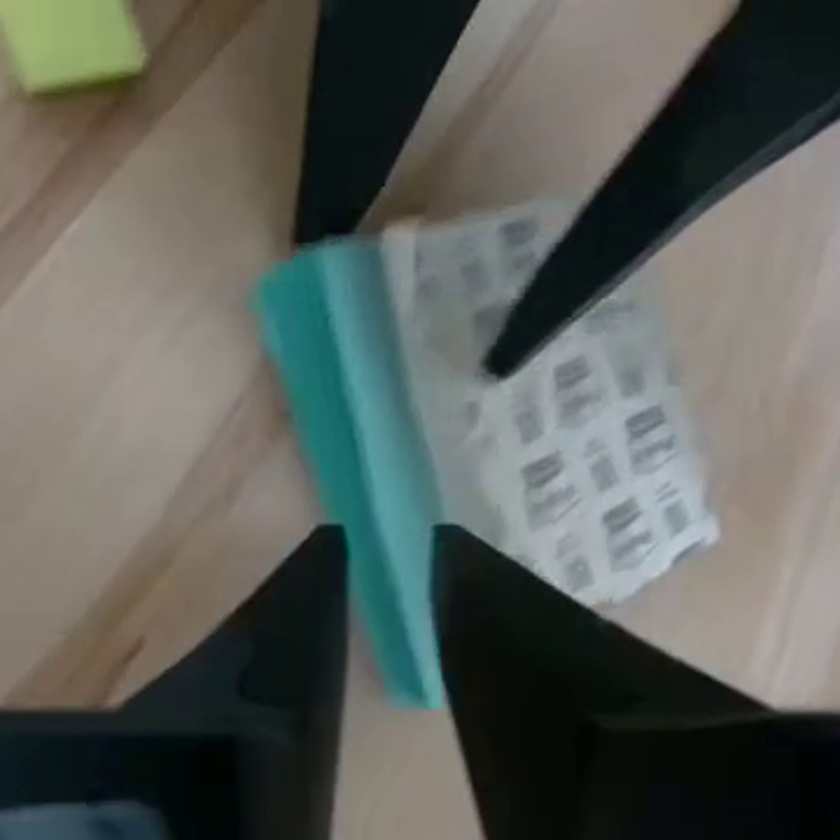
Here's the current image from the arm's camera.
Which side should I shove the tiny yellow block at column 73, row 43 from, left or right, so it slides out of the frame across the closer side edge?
right

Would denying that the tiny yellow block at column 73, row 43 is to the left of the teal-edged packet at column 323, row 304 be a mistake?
yes

